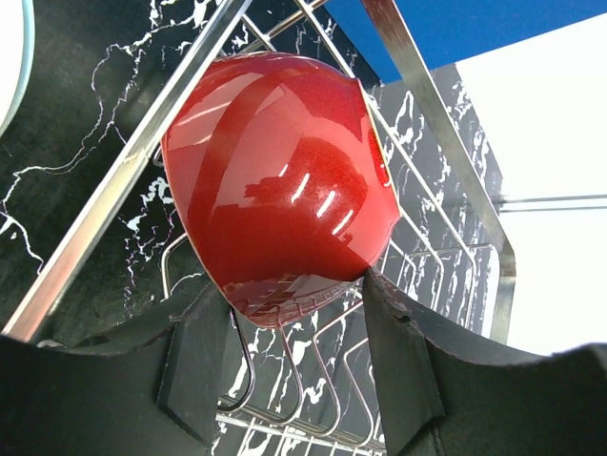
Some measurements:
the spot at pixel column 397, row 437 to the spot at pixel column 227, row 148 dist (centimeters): 9
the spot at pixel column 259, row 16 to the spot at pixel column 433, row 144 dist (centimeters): 29
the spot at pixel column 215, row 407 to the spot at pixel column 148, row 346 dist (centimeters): 6
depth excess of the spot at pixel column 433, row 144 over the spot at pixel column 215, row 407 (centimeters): 35
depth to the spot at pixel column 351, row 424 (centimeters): 33
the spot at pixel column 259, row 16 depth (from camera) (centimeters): 26
